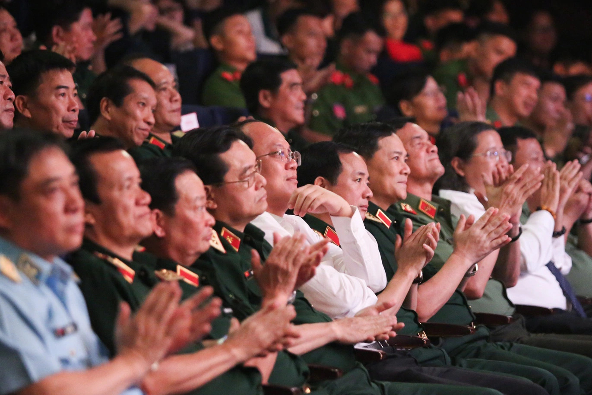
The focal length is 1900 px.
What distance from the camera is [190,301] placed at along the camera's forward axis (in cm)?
437

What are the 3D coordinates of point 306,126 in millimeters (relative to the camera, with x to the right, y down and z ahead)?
(68, -447, 11989)

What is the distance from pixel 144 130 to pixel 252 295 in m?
2.28

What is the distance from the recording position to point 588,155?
38.6 ft

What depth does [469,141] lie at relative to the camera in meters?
8.73

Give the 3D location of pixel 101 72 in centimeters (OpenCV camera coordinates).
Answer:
(-97, -62, 947)

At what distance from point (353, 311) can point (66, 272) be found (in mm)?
2304

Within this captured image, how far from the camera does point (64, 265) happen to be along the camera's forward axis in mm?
4287

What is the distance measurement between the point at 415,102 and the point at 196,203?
584 centimetres

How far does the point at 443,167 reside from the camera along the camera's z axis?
28.2ft

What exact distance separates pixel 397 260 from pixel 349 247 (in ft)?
0.78

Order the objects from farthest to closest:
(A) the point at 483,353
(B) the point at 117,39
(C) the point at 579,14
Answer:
(C) the point at 579,14 → (B) the point at 117,39 → (A) the point at 483,353

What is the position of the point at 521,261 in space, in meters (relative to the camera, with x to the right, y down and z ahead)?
(1.00, 0.28, 8.41)

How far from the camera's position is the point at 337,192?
7.15 metres

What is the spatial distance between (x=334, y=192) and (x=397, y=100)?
14.1ft

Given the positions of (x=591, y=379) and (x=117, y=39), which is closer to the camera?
(x=591, y=379)

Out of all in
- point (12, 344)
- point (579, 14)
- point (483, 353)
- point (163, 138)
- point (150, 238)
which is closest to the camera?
point (12, 344)

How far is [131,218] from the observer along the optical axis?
4823 mm

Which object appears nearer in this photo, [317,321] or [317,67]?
[317,321]

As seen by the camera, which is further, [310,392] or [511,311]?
[511,311]

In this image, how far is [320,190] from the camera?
6.87m

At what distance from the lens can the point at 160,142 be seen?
8604 millimetres

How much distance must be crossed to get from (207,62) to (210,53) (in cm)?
11
